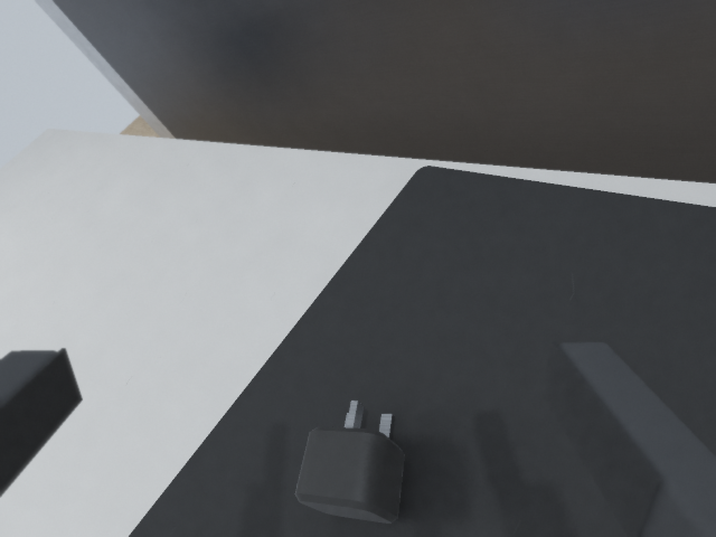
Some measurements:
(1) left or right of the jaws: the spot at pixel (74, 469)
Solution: Left.
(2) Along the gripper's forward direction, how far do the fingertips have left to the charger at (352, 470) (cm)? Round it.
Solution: 6 cm.
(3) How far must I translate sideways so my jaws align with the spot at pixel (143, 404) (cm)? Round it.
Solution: 16 cm left.
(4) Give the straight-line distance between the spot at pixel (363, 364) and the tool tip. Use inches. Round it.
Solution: 7 in.
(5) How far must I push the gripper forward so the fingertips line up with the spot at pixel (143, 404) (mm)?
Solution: 199 mm.
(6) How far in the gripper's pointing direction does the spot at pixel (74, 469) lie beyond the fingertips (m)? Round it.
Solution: 0.17 m.
